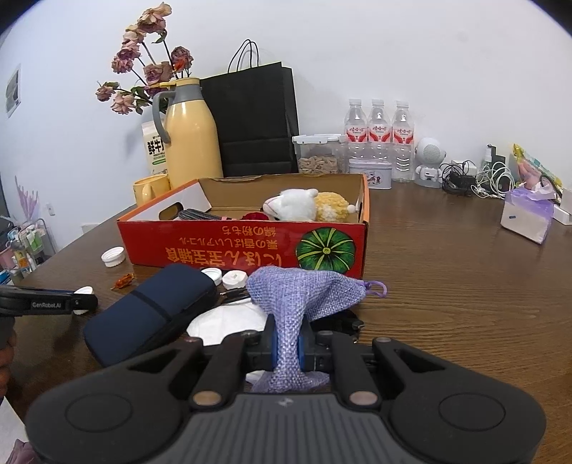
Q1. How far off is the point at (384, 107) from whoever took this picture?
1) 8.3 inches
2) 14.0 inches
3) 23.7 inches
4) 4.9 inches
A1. 3

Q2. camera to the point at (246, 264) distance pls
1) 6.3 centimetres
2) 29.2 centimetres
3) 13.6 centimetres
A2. 2

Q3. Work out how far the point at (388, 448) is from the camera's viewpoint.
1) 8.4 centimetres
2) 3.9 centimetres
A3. 2

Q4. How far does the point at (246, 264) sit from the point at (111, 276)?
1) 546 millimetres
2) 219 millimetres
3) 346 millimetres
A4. 2

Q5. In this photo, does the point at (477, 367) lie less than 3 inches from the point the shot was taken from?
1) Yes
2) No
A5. 2

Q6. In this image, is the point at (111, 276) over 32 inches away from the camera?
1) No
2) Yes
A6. 1

